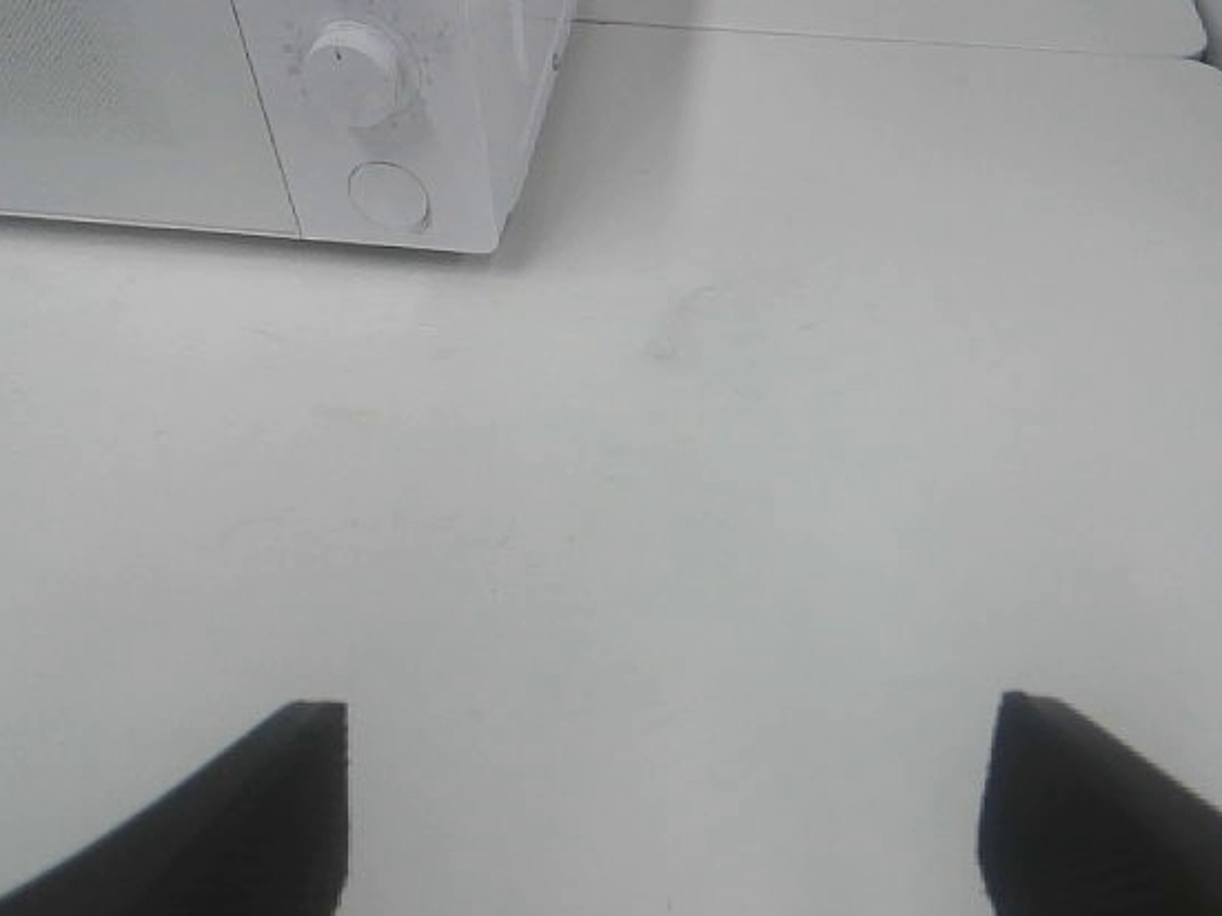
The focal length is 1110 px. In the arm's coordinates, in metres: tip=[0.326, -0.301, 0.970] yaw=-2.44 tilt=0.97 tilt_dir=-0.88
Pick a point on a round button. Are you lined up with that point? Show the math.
Round button: at (389, 194)
Where the gripper would land, going straight down: below the picture
Offset right in the picture ≈ -0.112 m
Offset up in the picture ≈ 0.349 m
Picture right, in the arm's axes = (cos(yaw), sin(yaw)) = (cos(-2.44), sin(-2.44)) = (-0.764, -0.645)
Picture up, in the arm's axes = (-sin(yaw), cos(yaw)) = (0.645, -0.764)
Move = offset right * picture right + offset up * picture up = -0.112 * (-0.764, -0.645) + 0.349 * (0.645, -0.764) = (0.311, -0.194) m
New position = tip + move = (0.326, -0.301) + (0.311, -0.194) = (0.637, -0.495) m
Distance to move = sqrt(0.311^2 + (-0.194)^2) = 0.367 m
Lined up (within 0.02 m)? 0.367 >= 0.02, so no
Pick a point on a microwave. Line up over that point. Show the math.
Microwave: at (304, 120)
Where the gripper would land, going straight down: below the picture
Offset right in the picture ≈ -0.142 m
Offset up in the picture ≈ 0.354 m
Picture right, in the arm's axes = (cos(yaw), sin(yaw)) = (cos(-2.44), sin(-2.44)) = (-0.764, -0.645)
Picture up, in the arm's axes = (-sin(yaw), cos(yaw)) = (0.645, -0.764)
Move = offset right * picture right + offset up * picture up = -0.142 * (-0.764, -0.645) + 0.354 * (0.645, -0.764) = (0.337, -0.179) m
New position = tip + move = (0.326, -0.301) + (0.337, -0.179) = (0.663, -0.480) m
Distance to move = sqrt(0.337^2 + (-0.179)^2) = 0.382 m
Lined up already (within 0.02 m)? 0.382 >= 0.02, so no
